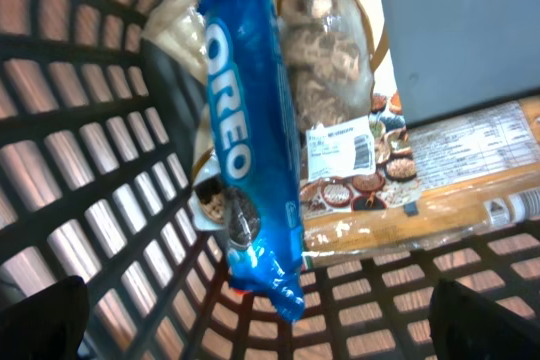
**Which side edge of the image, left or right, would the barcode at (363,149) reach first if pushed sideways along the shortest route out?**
Right

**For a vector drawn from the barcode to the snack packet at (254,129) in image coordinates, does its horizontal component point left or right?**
Left

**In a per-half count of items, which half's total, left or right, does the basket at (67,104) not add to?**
Right

